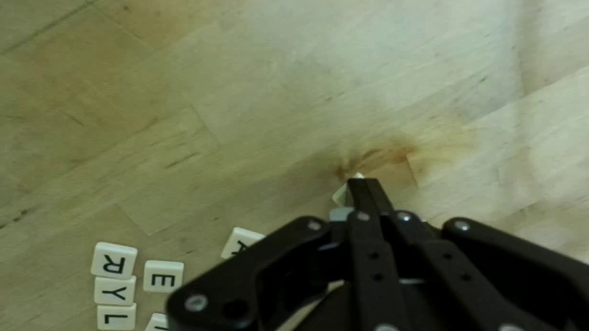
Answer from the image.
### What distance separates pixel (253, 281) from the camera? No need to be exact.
About 9 centimeters.

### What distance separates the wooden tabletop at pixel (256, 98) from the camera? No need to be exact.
About 15 centimeters.

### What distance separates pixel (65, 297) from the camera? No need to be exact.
About 18 centimeters.

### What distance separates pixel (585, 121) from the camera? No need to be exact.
About 17 centimeters.

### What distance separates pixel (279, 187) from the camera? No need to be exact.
About 17 centimeters.

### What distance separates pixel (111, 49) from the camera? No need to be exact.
About 13 centimeters.

